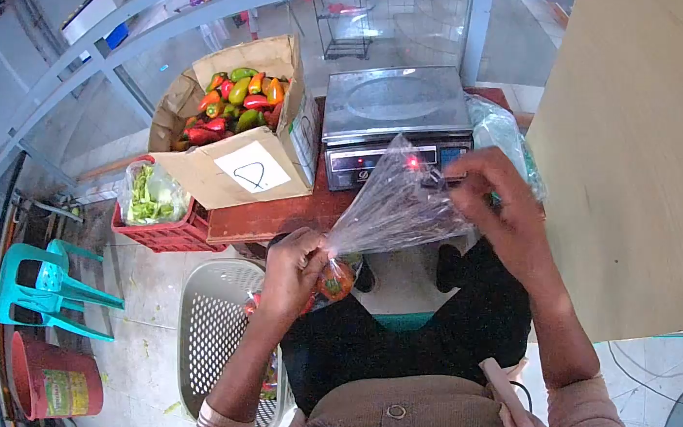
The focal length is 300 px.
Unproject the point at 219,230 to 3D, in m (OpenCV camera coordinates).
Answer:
(-0.323, 0.043, 0.741)

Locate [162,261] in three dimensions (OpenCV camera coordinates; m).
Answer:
(-0.875, 0.220, 1.247)

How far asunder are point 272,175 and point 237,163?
88 millimetres

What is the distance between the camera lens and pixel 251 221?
73.3cm

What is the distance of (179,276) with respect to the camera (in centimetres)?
121.3

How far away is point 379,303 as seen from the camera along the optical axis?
39.57 inches

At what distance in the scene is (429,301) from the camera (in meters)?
0.934

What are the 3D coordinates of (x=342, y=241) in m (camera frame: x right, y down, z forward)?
(0.001, 0.037, 0.394)

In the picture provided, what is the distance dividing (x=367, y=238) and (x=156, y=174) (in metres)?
0.837

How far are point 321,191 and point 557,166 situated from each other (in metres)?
0.557

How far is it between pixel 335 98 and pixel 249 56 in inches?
10.63

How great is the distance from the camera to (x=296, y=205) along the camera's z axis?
0.724m

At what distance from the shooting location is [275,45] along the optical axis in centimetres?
66.5

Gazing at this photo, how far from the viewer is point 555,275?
21.3cm

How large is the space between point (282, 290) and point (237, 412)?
0.177 metres

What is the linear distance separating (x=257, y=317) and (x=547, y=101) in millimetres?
697

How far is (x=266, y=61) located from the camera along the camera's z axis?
0.709 m

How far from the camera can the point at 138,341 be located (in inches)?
42.91
